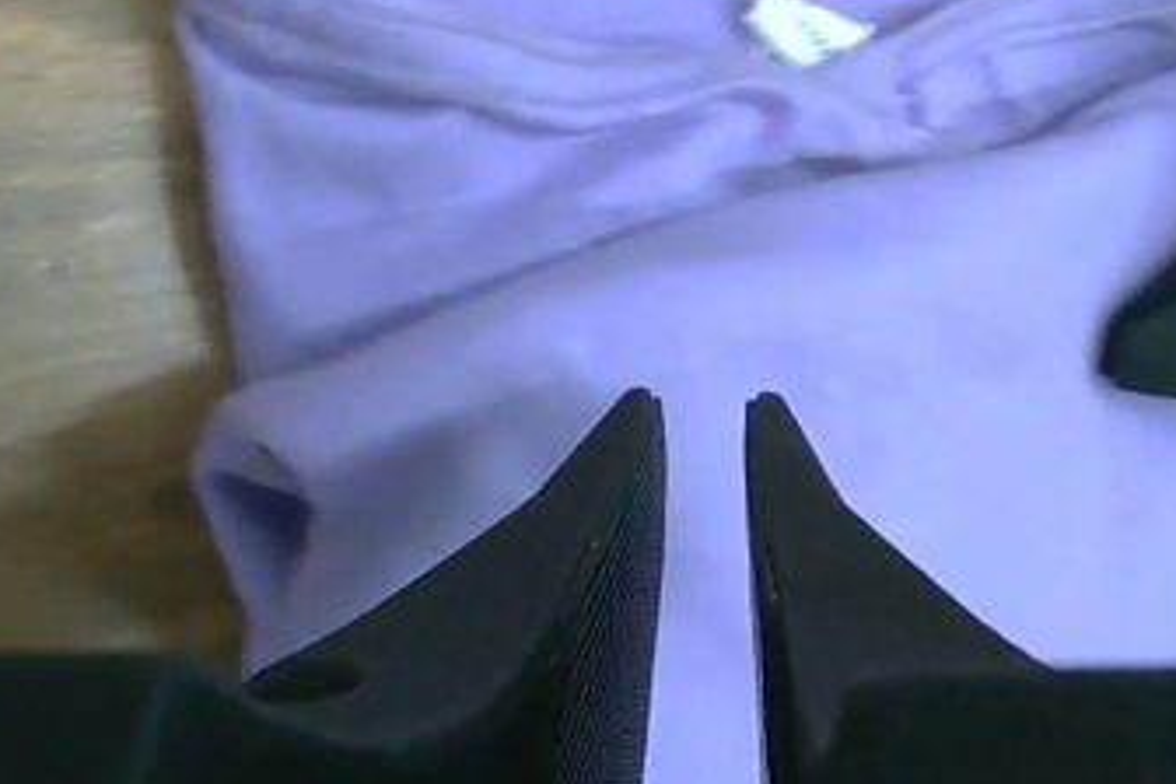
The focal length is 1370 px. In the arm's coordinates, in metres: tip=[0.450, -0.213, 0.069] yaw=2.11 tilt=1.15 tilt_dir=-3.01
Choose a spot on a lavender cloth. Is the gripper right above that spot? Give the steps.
Lavender cloth: pixel (523, 183)
Spot straight below the gripper: (508, 403)
Offset right in the image ~ 0.010 m
Offset up in the image ~ 0.032 m
Image right, in the arm's axes = (cos(yaw), sin(yaw)) = (cos(2.11), sin(2.11)) = (-0.513, 0.858)
Image up, in the arm's axes = (-sin(yaw), cos(yaw)) = (-0.858, -0.513)
Move = offset right * image right + offset up * image up = 0.010 * (-0.513, 0.858) + 0.032 * (-0.858, -0.513) = (-0.033, -0.008) m
Goal = tip + move = (0.450, -0.213) + (-0.033, -0.008) = (0.417, -0.221) m
Distance to move = sqrt((-0.033)**2 + (-0.008)**2) = 0.034 m
Lined up (within 0.02 m)? 0.034 >= 0.02, so no
